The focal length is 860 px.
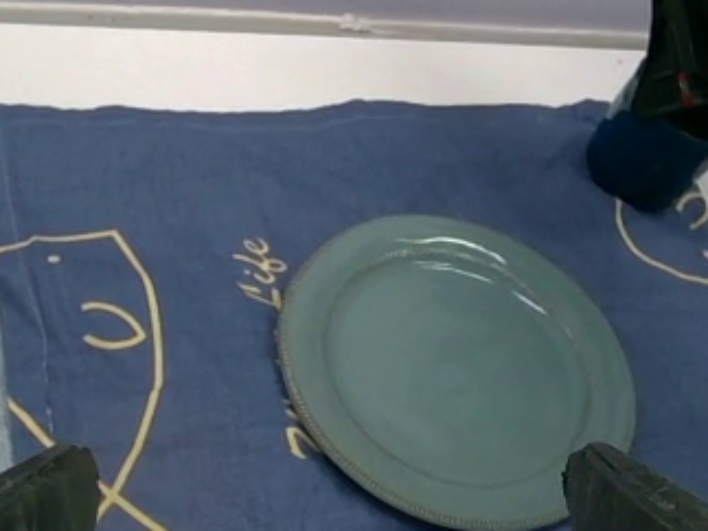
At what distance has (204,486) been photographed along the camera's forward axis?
0.42 m

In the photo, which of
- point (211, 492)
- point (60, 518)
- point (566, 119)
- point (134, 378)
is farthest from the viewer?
point (566, 119)

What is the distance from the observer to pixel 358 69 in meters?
0.69

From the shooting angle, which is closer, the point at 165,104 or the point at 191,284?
the point at 191,284

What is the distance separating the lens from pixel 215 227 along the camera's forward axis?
1.762ft

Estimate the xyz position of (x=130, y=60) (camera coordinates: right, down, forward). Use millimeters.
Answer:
(-158, -143, 626)

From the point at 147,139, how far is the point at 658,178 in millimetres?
362

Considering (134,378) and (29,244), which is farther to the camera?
(29,244)

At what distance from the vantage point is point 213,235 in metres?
0.53

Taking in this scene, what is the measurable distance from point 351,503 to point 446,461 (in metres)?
0.06

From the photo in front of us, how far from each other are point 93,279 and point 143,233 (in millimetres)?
49

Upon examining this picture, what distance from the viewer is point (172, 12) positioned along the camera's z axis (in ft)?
2.22

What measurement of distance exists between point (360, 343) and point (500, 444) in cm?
9.9

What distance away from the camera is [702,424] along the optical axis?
53.0 centimetres

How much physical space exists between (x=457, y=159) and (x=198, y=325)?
0.24 meters

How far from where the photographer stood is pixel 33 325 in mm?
458

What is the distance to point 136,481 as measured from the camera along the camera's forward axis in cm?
41.0

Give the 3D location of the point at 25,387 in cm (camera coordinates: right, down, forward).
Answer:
(-16.8, 6.2, 43.6)

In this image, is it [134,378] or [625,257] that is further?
[625,257]

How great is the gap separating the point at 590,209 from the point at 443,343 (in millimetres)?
186

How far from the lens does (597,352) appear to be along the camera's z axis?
53.4 centimetres

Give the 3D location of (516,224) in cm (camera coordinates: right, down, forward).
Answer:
(11.2, -2.7, 59.9)

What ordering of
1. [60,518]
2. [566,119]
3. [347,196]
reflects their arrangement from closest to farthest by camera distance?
[60,518], [347,196], [566,119]
